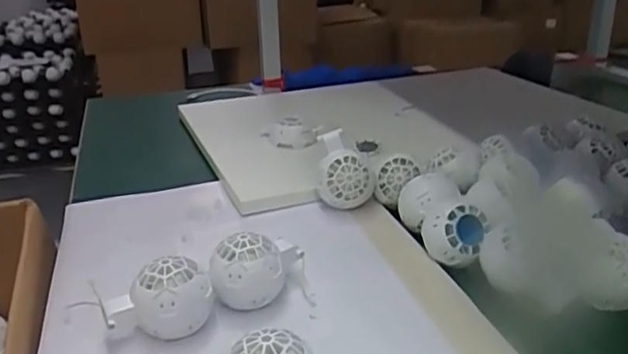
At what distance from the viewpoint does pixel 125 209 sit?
2.218 feet

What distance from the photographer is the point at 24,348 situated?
1.929 ft

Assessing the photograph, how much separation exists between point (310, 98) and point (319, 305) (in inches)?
19.90

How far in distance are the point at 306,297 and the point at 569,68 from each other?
0.91m

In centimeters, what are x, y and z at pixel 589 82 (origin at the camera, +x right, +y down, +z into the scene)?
(53.8, -18.4, 118.7)

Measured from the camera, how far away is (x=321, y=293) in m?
0.51

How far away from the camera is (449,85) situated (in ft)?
2.99

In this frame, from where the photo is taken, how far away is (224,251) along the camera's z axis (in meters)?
0.49

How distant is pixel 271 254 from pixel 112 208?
261 millimetres

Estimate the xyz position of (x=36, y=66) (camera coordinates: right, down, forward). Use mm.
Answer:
(-1162, -462, 2542)

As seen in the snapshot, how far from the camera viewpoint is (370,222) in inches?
24.77

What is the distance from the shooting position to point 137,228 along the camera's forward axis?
631 millimetres

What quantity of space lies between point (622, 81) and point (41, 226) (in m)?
1.04

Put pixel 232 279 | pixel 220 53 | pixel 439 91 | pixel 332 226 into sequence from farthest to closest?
1. pixel 220 53
2. pixel 439 91
3. pixel 332 226
4. pixel 232 279

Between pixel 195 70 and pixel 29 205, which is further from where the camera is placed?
pixel 195 70

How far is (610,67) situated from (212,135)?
768 millimetres

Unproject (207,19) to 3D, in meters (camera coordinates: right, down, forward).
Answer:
(-0.424, -0.624, 2.418)

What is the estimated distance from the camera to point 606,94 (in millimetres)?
1188

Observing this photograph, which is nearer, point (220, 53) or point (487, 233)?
point (487, 233)

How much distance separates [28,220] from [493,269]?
0.47m

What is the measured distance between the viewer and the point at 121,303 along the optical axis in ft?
1.51

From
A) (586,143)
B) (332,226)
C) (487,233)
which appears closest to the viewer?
(487,233)

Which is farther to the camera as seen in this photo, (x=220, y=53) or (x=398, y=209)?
(x=220, y=53)
